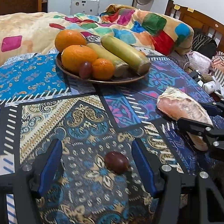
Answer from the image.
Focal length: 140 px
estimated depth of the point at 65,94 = 19.9cm
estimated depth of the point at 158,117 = 19.8cm
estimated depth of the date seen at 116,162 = 12.9cm
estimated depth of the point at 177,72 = 32.3cm
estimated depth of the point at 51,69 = 23.9cm
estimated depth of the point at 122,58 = 23.4cm
